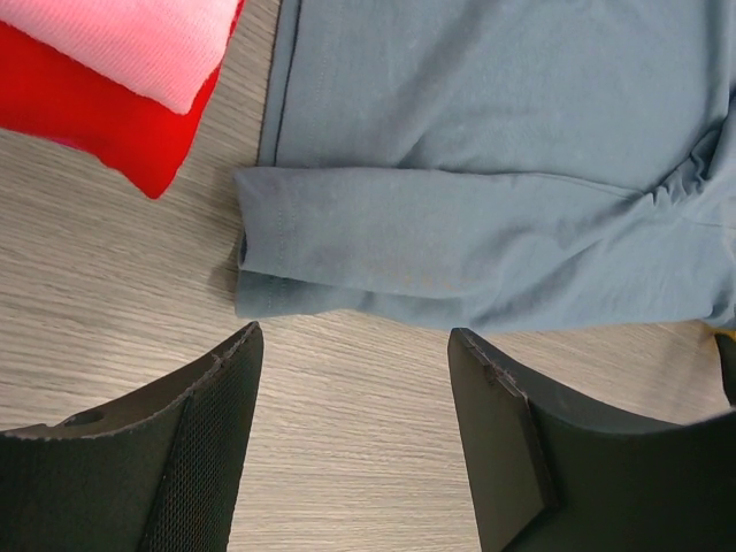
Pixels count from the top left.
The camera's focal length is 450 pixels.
Laterally, the cloth @ (54,98) lies away from the gripper tips by 6.0 centimetres left.
Laterally, the fabric @ (159,48) lies away from the gripper tips by 3.4 centimetres left.
The scene depth at the cloth @ (54,98) is 9.0 centimetres.
